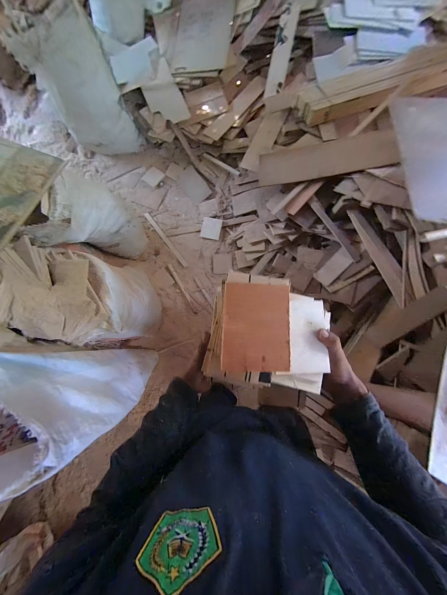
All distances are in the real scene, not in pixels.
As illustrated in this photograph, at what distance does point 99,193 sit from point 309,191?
1.033 metres

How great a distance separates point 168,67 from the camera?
1.345 m

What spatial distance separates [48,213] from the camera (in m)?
0.733

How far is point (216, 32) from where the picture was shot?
136.0 cm

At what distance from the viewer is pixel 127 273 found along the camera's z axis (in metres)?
1.066

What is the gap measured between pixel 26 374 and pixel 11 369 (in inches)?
1.74

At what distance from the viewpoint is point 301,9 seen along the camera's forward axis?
50.76 inches

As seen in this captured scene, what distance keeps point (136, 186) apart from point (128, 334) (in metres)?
1.129

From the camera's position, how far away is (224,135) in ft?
4.491

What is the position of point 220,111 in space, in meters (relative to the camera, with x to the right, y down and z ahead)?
(-0.020, -1.209, 1.369)

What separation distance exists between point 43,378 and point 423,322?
1.307 metres

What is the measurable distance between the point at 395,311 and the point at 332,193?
65.3 centimetres

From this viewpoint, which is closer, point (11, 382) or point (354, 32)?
point (11, 382)

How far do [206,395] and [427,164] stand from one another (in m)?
0.976

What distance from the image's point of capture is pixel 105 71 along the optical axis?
113.0 centimetres

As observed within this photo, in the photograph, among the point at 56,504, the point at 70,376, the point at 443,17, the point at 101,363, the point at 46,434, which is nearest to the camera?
the point at 46,434

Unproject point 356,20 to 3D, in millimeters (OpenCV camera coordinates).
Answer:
(776, -1624, 1237)

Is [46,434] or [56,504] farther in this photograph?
[56,504]

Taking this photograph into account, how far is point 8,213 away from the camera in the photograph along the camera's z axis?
511 millimetres

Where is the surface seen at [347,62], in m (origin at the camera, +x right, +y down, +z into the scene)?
(0.726, -1.376, 1.238)

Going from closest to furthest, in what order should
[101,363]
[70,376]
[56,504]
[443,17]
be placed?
1. [70,376]
2. [101,363]
3. [56,504]
4. [443,17]

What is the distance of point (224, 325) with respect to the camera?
0.913 feet

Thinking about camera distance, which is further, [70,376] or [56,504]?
[56,504]
